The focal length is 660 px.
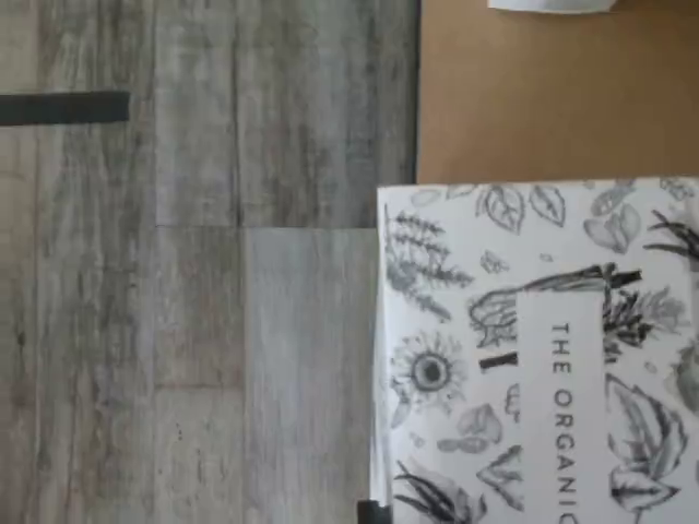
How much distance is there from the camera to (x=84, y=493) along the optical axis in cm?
39.7

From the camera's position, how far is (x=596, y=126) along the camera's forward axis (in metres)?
0.320

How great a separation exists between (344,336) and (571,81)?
18.8 cm

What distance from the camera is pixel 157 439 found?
0.396 meters

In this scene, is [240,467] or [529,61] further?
[240,467]

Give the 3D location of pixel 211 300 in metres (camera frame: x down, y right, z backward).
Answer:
(0.016, -0.089, -0.396)

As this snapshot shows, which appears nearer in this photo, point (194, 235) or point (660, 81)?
point (660, 81)

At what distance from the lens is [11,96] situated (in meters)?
0.398

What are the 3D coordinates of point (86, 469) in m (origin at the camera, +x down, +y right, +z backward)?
(0.117, -0.163, -0.397)

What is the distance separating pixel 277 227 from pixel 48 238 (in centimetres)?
13.7

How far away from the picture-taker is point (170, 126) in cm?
39.5

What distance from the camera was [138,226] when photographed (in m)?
0.396

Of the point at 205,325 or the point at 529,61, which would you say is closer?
the point at 529,61

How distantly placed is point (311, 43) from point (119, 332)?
20.8cm

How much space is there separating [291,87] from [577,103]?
16.7 centimetres

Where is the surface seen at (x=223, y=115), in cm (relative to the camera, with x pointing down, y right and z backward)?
(-9.5, -8.1, -39.5)

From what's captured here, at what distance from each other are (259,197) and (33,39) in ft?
0.541

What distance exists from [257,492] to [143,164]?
0.682 feet

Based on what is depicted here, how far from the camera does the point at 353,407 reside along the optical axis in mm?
396

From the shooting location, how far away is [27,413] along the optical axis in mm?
398

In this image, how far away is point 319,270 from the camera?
0.396 m
